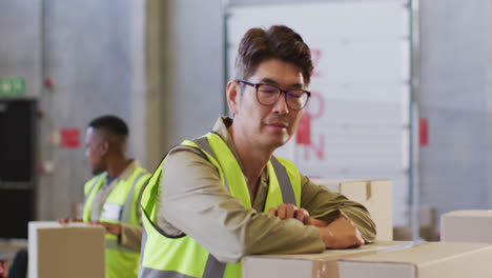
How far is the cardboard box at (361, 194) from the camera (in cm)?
293.4
